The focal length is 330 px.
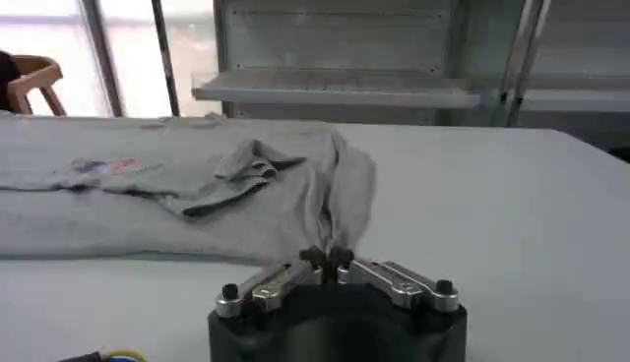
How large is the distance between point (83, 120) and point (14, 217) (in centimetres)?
29.2

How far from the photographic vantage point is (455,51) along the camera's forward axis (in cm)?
124.4

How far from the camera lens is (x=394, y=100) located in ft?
3.262

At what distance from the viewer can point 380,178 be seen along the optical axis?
0.344 metres

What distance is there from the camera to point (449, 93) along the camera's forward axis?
1.003 metres

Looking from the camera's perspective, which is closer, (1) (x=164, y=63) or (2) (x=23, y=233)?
(2) (x=23, y=233)

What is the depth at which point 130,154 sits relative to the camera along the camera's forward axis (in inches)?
15.28

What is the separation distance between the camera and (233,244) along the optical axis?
0.788ft

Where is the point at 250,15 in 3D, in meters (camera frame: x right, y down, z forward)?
(-0.264, -0.664, 1.251)

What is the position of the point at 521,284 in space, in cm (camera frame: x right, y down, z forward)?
(13.1, 6.3, 20.9)

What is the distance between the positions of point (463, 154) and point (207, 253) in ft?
1.065

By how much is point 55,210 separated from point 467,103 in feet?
3.371

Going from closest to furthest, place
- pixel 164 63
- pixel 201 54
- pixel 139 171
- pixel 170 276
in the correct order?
pixel 170 276 < pixel 139 171 < pixel 164 63 < pixel 201 54

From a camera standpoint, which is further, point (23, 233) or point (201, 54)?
point (201, 54)

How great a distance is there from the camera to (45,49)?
1.636 meters

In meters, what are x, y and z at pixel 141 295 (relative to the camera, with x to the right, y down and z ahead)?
(-0.108, 0.066, 0.197)

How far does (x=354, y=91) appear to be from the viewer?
999mm

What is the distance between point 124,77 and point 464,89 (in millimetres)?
1590

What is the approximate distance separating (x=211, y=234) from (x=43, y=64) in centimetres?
179.0

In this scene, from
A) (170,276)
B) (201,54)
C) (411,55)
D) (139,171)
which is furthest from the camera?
(201,54)

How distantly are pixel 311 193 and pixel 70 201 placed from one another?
21.9cm

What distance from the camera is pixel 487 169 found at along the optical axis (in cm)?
36.7

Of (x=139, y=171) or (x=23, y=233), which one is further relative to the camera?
(x=139, y=171)
